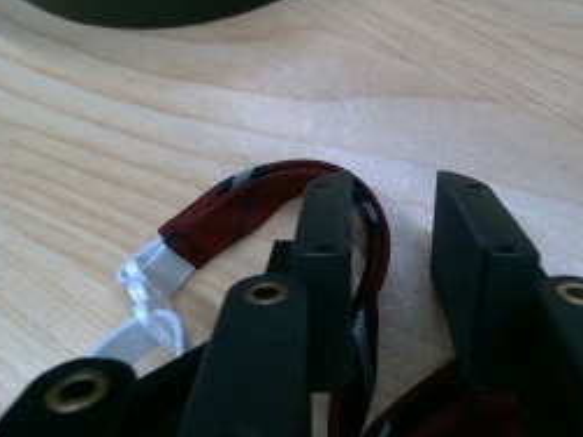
Q1. In this picture, how far from the camera is the white tag located at (145, 273)?
A1. ~11.4 cm

Q2. Report the depth value at point (363, 380).
A2. ~9.0 cm

Q3. From this vantage point, how far off is point (430, 266)?
A3. ~10.9 cm

